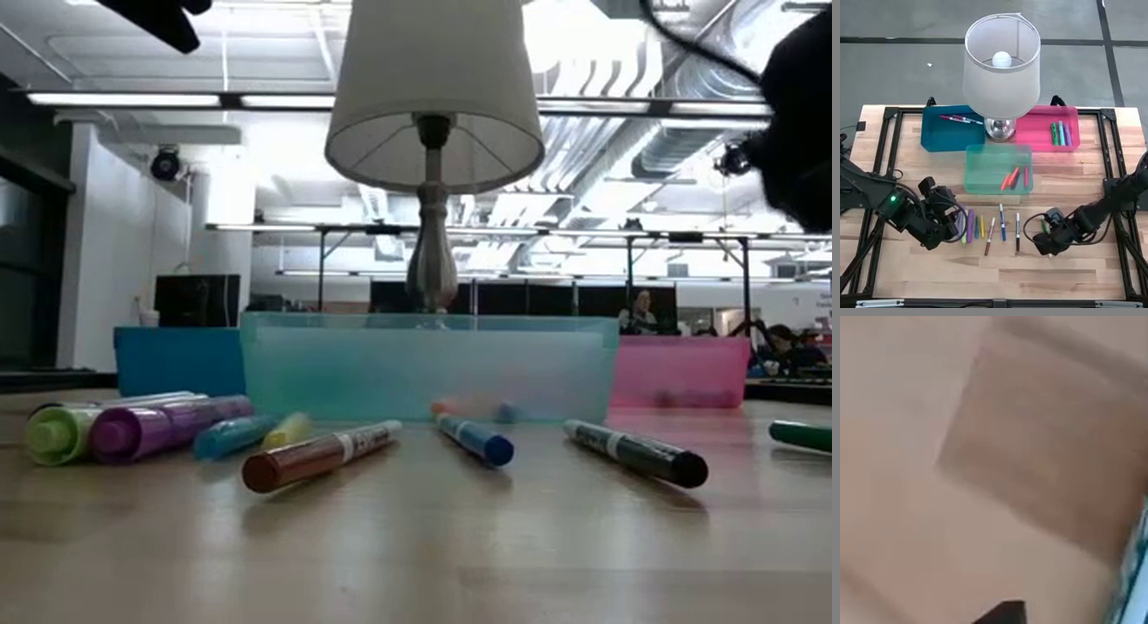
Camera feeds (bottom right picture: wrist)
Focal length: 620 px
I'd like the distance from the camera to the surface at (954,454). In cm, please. 14.1 centimeters
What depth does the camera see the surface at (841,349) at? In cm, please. 14.7 centimeters
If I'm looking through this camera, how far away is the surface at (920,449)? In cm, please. 14.4 centimeters
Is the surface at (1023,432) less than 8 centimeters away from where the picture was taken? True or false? false
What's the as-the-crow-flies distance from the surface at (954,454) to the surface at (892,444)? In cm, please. 1.6 centimeters
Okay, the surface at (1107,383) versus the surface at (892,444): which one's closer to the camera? the surface at (1107,383)
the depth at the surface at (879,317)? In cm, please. 14.1 centimeters
